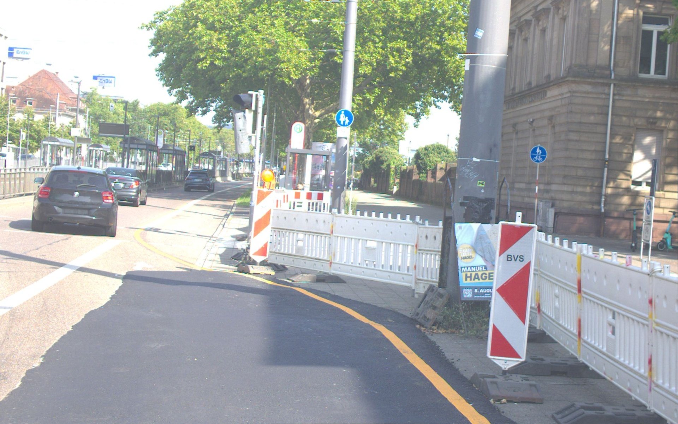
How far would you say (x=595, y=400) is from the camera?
907 centimetres

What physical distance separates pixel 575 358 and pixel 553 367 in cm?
172

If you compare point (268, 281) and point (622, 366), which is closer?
point (622, 366)

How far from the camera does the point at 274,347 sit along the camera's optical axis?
34.2 feet

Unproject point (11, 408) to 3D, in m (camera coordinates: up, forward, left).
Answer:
(-1.34, 8.16, 2.19)

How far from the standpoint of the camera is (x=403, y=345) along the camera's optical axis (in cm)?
1086

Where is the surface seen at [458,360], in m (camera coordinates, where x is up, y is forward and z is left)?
(-1.36, 10.90, -1.09)

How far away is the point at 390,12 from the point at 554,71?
33.0 ft

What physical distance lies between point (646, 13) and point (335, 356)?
33.8 m

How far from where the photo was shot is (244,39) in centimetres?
5534

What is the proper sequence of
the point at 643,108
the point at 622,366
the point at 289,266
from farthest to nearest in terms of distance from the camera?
1. the point at 643,108
2. the point at 289,266
3. the point at 622,366

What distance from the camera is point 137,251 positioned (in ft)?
72.0

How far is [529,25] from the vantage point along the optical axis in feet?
168

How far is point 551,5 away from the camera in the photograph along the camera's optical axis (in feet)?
157

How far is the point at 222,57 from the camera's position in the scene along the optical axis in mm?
55202

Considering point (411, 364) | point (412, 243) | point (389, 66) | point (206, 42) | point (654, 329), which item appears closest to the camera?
point (654, 329)

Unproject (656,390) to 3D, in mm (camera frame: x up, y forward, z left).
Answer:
(-1210, 8056, -2133)

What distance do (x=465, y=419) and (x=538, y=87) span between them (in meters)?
41.0

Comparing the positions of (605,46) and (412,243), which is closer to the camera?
(412,243)

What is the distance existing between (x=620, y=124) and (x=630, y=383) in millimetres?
33401

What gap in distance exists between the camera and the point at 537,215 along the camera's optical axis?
46812 millimetres

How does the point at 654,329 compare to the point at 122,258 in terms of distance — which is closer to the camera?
the point at 654,329

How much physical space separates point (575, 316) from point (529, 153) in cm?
3910
